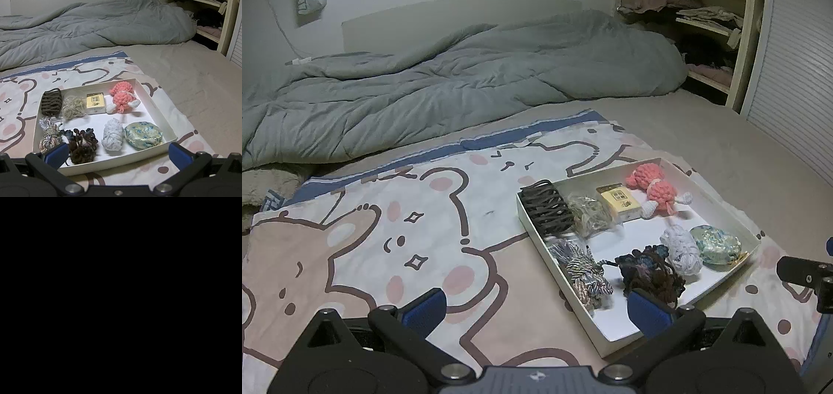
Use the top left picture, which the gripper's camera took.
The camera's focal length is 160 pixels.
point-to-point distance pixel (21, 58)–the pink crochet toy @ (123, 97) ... 25.8 in
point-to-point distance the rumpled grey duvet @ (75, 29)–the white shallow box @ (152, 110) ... 27.3 in
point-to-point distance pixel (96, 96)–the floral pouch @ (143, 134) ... 7.9 in
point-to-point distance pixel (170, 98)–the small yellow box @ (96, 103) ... 10.7 in
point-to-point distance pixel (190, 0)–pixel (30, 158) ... 59.8 in
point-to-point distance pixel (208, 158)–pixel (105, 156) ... 11.5 in
